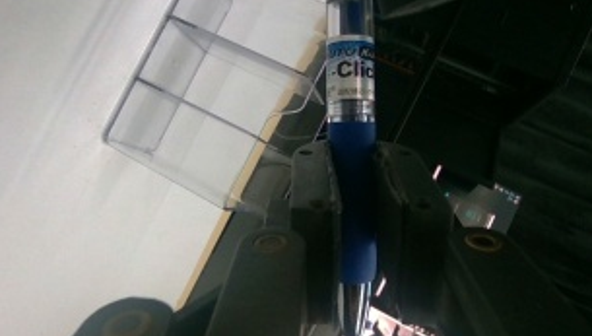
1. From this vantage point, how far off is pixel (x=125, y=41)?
23.0cm.
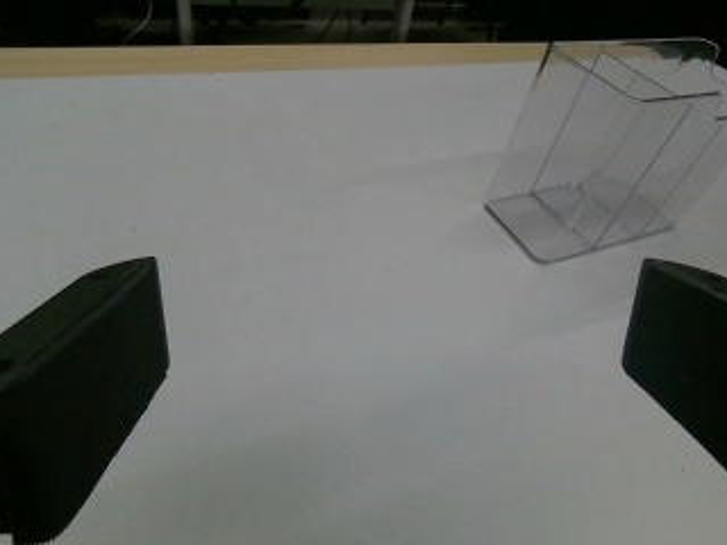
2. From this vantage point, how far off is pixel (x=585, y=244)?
28.8cm.
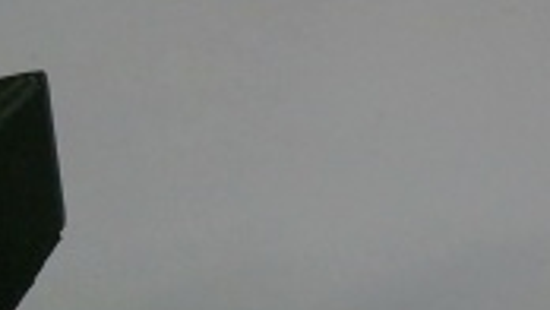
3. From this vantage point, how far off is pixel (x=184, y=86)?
26.5cm.
